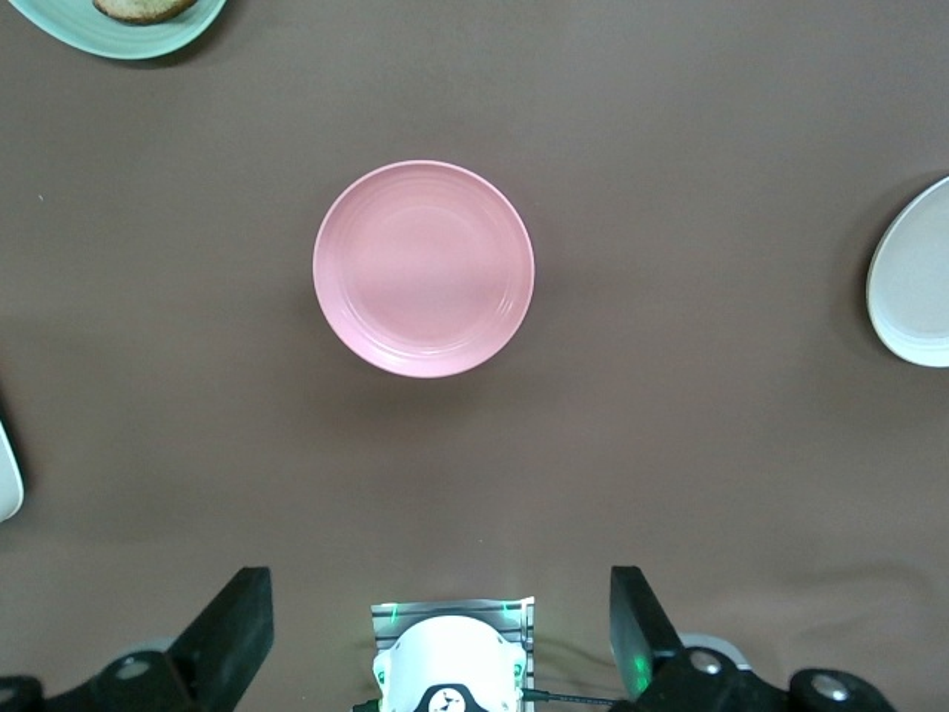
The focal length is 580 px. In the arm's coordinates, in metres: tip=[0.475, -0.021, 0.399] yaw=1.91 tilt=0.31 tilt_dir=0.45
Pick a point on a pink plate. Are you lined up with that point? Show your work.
Pink plate: pixel (423, 258)
Going straight down, the gripper lands at: (451, 264)
Error right in the picture: about -0.025 m
Error up in the picture: about 0.007 m
Picture right, in the arm's axes = (cos(yaw), sin(yaw)) = (cos(1.91), sin(1.91)) = (-0.333, 0.943)
Picture up, in the arm's axes = (-sin(yaw), cos(yaw)) = (-0.943, -0.333)
Move = error right * picture right + error up * picture up = -0.025 * (-0.333, 0.943) + 0.007 * (-0.943, -0.333) = (0.002, -0.026) m
New position = tip + move = (0.475, -0.021) + (0.002, -0.026) = (0.477, -0.047) m
Distance to move = sqrt(0.002^2 + (-0.026)^2) = 0.026 m
Lined up (within 0.02 m)? 0.026 >= 0.02, so no
